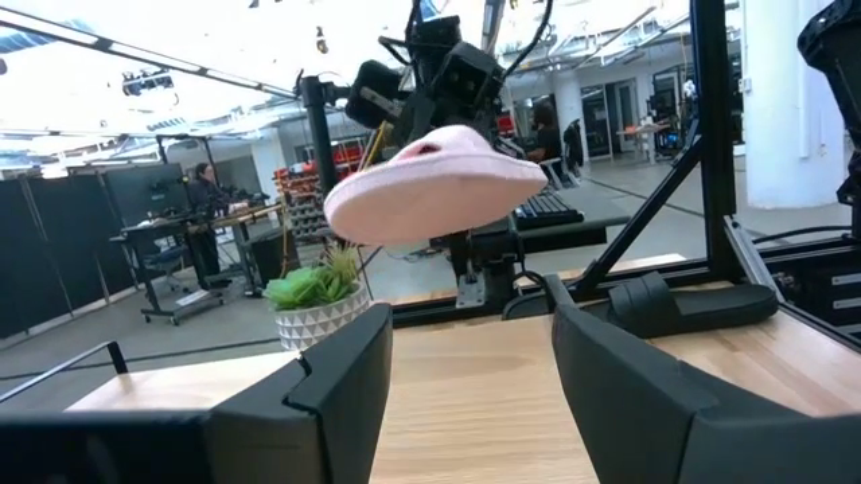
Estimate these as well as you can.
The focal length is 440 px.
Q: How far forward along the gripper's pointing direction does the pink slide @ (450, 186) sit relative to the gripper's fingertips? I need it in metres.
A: Approx. 0.181 metres.
